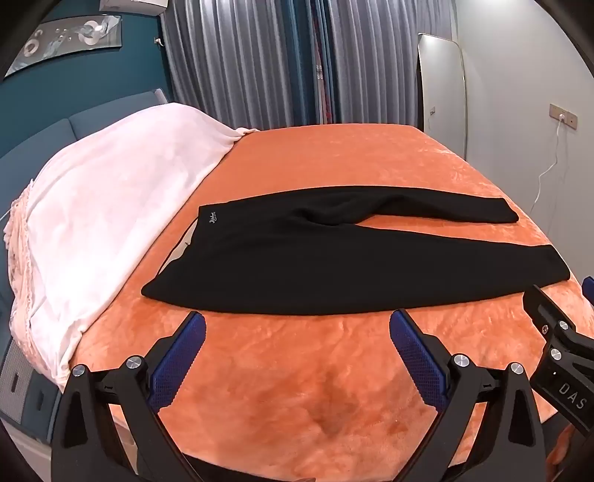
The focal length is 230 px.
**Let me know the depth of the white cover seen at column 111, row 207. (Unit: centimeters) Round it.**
52 centimetres

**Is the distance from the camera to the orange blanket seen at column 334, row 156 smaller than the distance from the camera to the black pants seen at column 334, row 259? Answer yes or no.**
no

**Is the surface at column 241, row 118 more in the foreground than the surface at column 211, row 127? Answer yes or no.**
no

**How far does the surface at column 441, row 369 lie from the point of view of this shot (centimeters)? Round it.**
6 centimetres

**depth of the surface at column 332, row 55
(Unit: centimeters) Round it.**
147 centimetres

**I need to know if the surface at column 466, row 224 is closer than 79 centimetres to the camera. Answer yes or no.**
yes

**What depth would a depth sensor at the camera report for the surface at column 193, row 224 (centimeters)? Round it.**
59 centimetres

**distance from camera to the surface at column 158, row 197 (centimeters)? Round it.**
66 centimetres

